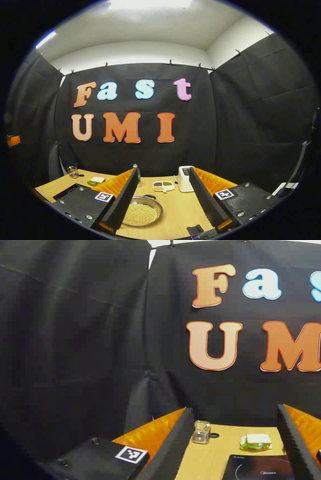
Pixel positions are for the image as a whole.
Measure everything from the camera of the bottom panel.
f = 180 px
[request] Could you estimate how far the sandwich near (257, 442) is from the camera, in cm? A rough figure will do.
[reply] Roughly 60 cm.
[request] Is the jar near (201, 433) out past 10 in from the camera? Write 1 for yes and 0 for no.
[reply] 1
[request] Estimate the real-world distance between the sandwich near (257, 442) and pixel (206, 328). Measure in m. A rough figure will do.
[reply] That's roughly 0.75 m.
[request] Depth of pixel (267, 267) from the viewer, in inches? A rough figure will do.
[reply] About 31 in.
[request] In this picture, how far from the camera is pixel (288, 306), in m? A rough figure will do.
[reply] It's about 0.74 m away.
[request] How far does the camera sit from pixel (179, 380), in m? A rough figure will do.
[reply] Pixel (179, 380) sits about 1.10 m away.
